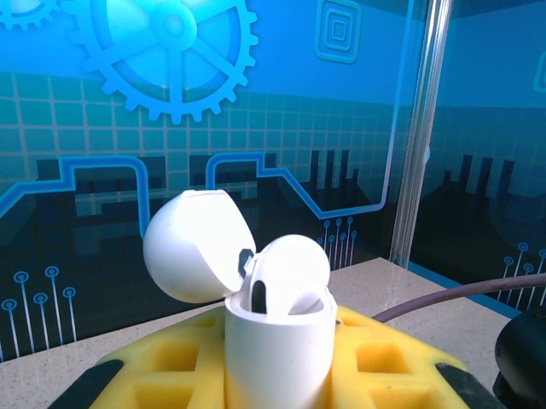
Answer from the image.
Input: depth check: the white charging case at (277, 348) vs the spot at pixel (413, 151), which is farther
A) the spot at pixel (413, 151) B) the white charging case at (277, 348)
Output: A) the spot at pixel (413, 151)
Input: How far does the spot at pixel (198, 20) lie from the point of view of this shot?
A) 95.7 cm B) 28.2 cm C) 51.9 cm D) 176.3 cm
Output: C) 51.9 cm
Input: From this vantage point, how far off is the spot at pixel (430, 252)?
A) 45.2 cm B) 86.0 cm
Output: B) 86.0 cm
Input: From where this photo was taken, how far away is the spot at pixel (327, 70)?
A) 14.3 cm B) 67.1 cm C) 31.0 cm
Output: B) 67.1 cm
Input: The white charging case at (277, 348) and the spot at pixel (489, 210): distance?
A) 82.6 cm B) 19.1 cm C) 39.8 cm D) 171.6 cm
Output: A) 82.6 cm
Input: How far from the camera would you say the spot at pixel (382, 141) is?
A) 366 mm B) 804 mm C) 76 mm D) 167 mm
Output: B) 804 mm
